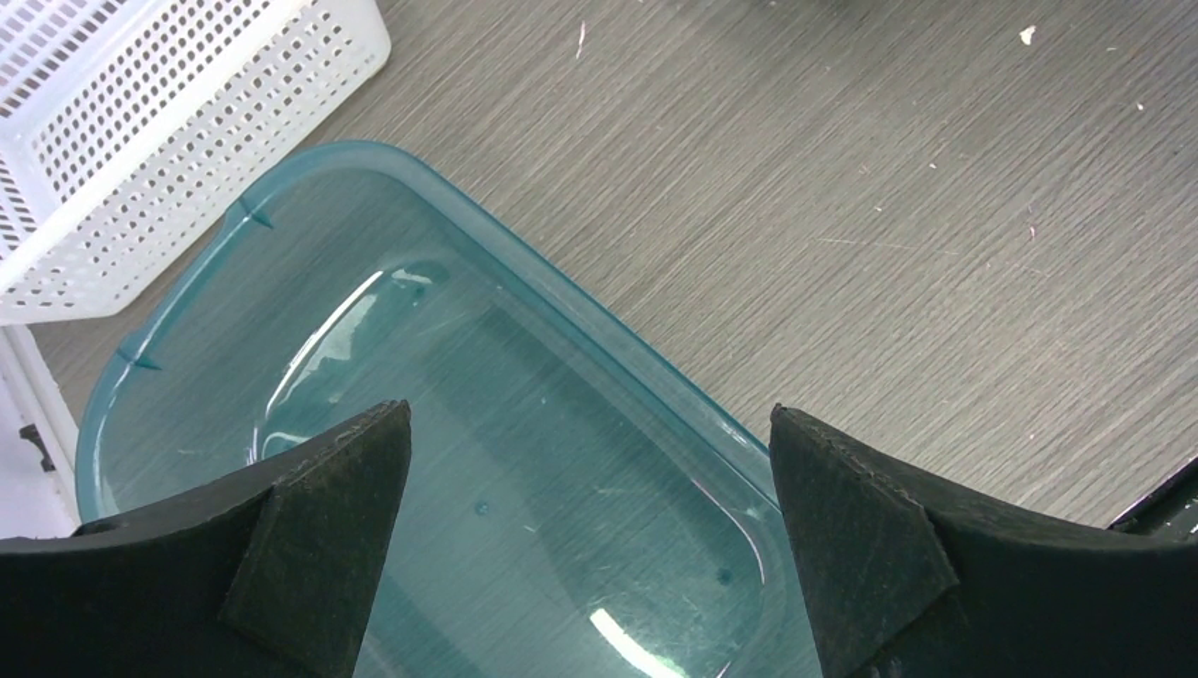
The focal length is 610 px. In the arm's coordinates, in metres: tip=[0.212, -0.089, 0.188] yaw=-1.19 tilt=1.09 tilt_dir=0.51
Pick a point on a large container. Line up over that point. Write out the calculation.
Large container: at (588, 561)
Where the gripper would land: (676, 442)
Error right in the image: about -0.047 m
Error up in the image: about -0.061 m
Image right, in the arm's axes = (cos(yaw), sin(yaw)) = (cos(-1.19), sin(-1.19)) = (0.372, -0.928)
Image up, in the arm's axes = (-sin(yaw), cos(yaw)) = (0.928, 0.372)
Move = error right * image right + error up * image up = -0.047 * (0.372, -0.928) + (-0.061) * (0.928, 0.372) = (-0.074, 0.021) m
New position = tip + move = (0.212, -0.089) + (-0.074, 0.021) = (0.138, -0.068) m
Length of the move = sqrt((-0.074)^2 + 0.021^2) = 0.077 m
Lined up already (within 0.02 m)? 0.077 >= 0.02, so no
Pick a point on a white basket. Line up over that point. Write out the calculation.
White basket: at (201, 85)
Where the gripper would land: (676, 442)
Error right in the image: about -0.218 m
Error up in the image: about 0.172 m
Image right, in the arm's axes = (cos(yaw), sin(yaw)) = (cos(-1.19), sin(-1.19)) = (0.372, -0.928)
Image up, in the arm's axes = (-sin(yaw), cos(yaw)) = (0.928, 0.372)
Move = error right * image right + error up * image up = -0.218 * (0.372, -0.928) + 0.172 * (0.928, 0.372) = (0.079, 0.266) m
New position = tip + move = (0.212, -0.089) + (0.079, 0.266) = (0.291, 0.177) m
Length of the move = sqrt(0.079^2 + 0.266^2) = 0.277 m
Lined up already (within 0.02 m)? 0.277 >= 0.02, so no
